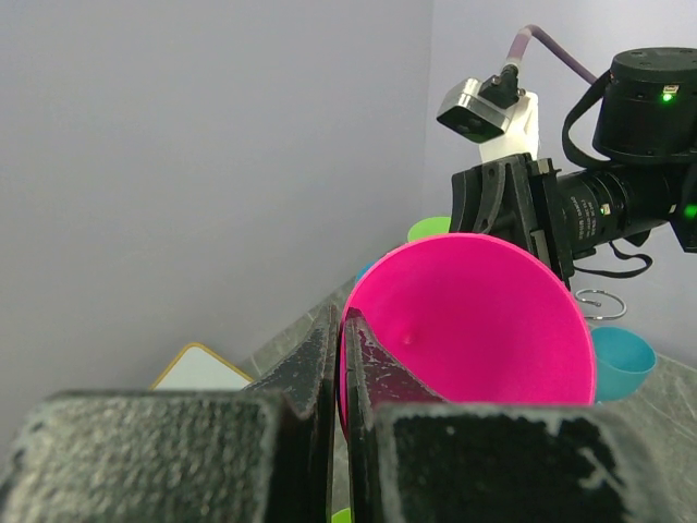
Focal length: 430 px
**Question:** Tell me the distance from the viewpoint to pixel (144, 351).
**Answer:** Approx. 63.5 centimetres

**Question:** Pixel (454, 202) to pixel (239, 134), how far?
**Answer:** Approx. 38.9 centimetres

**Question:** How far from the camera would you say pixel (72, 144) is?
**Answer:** Approx. 45.4 centimetres

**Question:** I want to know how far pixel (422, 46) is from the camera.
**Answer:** Approx. 80.8 centimetres

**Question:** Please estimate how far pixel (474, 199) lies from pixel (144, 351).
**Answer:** Approx. 54.3 centimetres

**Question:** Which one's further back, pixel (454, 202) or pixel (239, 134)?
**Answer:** Pixel (239, 134)

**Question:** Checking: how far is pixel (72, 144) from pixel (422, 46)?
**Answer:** Approx. 63.2 centimetres

